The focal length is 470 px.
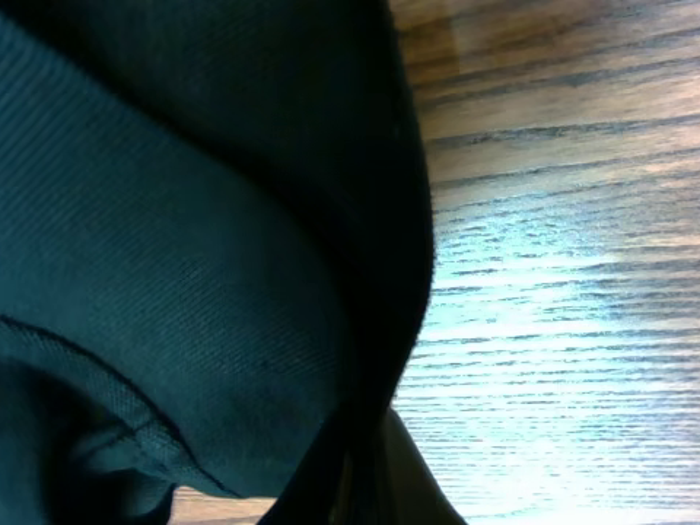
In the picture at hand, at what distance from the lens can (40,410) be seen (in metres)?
0.147

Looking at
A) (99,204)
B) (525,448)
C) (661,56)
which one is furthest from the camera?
(525,448)

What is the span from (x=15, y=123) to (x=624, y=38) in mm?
129

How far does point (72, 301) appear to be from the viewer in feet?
0.432

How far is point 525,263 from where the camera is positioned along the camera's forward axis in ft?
0.369

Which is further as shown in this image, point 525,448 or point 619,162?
point 525,448

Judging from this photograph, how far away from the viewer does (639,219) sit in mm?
101

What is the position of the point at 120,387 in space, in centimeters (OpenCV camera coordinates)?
(-6.9, 3.8, 14.3)

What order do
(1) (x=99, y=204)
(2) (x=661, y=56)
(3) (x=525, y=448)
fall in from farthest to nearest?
1. (3) (x=525, y=448)
2. (1) (x=99, y=204)
3. (2) (x=661, y=56)

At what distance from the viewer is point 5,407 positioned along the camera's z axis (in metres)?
0.147

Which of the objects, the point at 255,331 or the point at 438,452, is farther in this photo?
the point at 438,452

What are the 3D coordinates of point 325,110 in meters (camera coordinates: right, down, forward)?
(-0.005, -0.034, 0.105)

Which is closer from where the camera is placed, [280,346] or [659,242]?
[659,242]

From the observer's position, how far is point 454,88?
0.097 m

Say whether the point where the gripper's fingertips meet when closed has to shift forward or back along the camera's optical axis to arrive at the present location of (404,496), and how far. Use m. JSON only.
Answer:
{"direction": "back", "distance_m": 0.035}

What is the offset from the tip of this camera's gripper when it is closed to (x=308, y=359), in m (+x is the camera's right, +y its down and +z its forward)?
(-0.014, -0.008, 0.036)

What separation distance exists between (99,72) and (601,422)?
15.5 centimetres

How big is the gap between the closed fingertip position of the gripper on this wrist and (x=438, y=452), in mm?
69

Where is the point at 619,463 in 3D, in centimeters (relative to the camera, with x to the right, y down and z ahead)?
(8.0, 6.0, 13.7)

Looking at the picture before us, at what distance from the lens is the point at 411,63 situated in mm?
96

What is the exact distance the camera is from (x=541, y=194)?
103 millimetres

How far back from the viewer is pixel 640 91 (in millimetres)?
89

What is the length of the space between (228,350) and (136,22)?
0.272 ft

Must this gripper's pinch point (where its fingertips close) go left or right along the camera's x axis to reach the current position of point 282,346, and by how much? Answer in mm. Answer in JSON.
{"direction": "left", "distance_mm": 21}

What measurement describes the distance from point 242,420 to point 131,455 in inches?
1.65

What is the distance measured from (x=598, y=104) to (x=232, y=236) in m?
0.087
